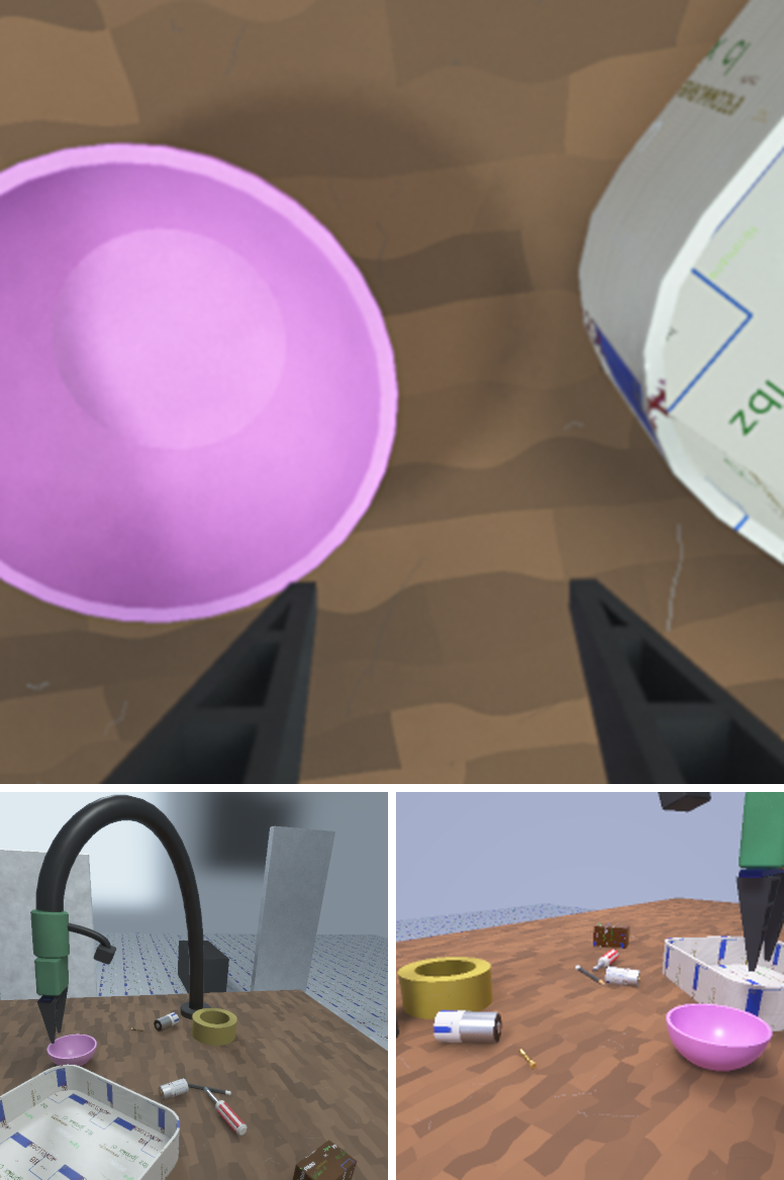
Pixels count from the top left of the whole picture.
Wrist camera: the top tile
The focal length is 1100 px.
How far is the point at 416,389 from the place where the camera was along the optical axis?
0.833 ft

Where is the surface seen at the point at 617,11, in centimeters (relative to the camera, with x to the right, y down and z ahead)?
(4.6, -7.8, 22.6)

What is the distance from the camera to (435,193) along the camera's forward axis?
23.8 cm

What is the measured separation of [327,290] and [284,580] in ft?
0.196

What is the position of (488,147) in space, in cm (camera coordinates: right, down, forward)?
(2.1, -5.2, 23.5)

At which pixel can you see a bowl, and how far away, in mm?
(138, 381), 246 mm

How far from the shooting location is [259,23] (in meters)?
0.224

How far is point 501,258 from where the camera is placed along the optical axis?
0.244 metres

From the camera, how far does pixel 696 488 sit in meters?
0.203

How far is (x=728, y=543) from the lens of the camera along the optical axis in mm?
272

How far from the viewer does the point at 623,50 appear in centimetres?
22.9

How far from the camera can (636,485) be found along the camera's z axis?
0.870ft
